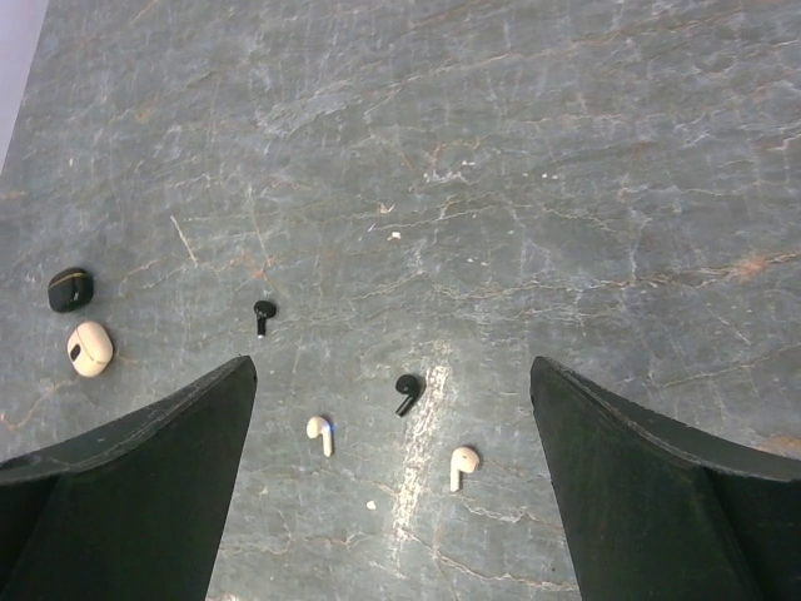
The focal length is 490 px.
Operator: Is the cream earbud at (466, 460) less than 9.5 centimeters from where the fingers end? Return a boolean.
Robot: false
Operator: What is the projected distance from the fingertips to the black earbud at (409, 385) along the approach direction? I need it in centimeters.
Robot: roughly 10.1 centimeters
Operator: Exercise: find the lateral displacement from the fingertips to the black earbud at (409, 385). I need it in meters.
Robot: right by 0.011 meters
